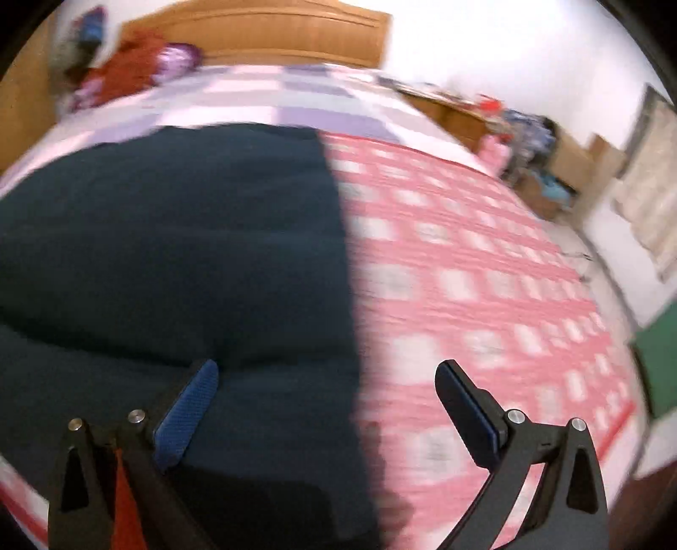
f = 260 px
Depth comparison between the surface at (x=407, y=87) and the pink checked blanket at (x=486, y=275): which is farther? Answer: The surface at (x=407, y=87), by depth.
